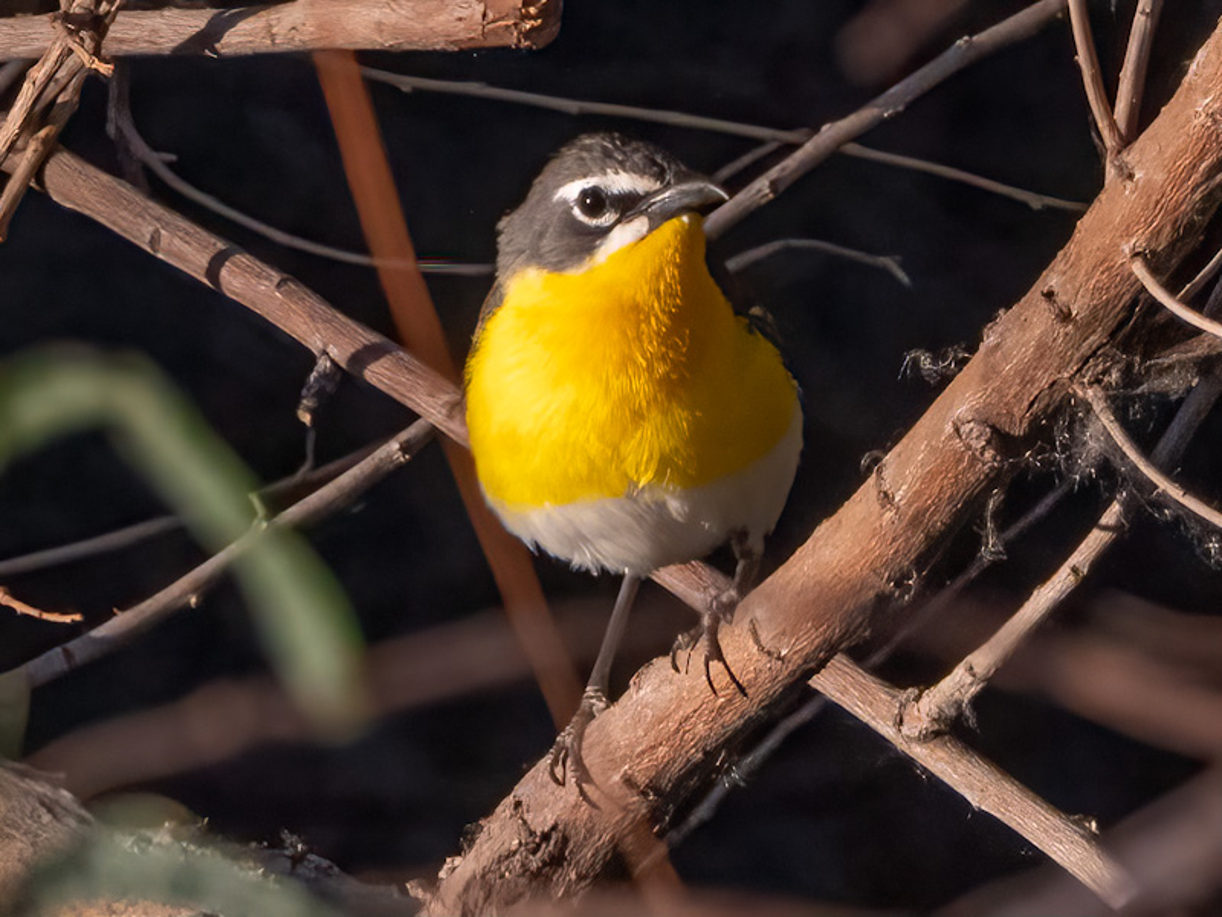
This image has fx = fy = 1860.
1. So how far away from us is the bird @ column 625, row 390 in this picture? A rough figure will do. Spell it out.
thirty-three centimetres
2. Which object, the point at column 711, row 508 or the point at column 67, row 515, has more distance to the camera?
the point at column 67, row 515
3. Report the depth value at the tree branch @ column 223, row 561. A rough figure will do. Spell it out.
thirty-seven centimetres
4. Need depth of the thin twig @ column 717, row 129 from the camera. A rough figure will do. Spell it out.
forty centimetres
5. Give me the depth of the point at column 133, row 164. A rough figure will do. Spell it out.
thirty-nine centimetres
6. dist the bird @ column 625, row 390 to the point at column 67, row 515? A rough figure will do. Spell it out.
fifteen centimetres
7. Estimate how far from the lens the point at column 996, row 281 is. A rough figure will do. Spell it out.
forty-one centimetres
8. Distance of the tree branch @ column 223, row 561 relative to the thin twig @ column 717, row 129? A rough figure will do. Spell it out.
fourteen centimetres
